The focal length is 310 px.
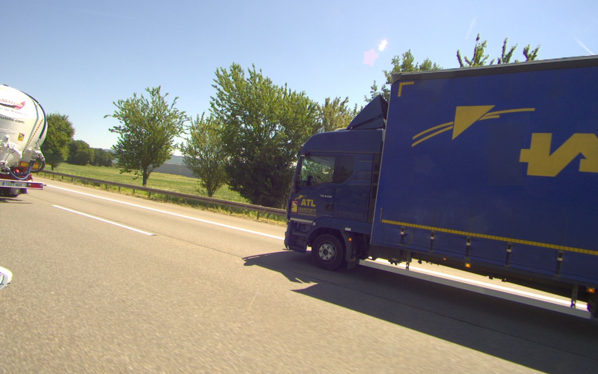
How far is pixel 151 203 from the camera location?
58.8ft

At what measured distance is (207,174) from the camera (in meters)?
28.1

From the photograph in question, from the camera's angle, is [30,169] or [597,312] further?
[30,169]

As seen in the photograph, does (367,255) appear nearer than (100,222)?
Yes

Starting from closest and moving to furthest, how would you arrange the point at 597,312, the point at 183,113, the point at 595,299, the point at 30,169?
the point at 595,299 < the point at 597,312 < the point at 30,169 < the point at 183,113

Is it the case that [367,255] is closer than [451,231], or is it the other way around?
[451,231]

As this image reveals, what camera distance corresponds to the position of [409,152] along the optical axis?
233 inches

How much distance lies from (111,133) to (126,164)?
3.80 metres

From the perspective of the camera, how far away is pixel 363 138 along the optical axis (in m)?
6.49

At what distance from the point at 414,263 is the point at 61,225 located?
8.46m

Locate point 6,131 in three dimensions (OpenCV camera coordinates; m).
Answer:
(-8.77, -1.82, 9.16)

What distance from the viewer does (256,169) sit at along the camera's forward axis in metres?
23.1

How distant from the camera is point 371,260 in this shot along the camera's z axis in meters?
6.19

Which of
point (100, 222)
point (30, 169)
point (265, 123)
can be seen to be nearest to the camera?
point (100, 222)

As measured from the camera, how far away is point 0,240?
563cm

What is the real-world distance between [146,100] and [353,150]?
30761 millimetres

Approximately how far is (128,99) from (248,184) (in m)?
19.8

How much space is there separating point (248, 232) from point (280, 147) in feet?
38.5

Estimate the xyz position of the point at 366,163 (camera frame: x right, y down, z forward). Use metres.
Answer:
(1.35, -0.63, 6.28)

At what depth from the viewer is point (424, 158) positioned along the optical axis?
556cm

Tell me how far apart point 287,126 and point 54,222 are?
1633 cm

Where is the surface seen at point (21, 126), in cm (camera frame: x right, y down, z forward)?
(-855, -205, 943)

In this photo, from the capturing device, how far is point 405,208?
5.83 meters
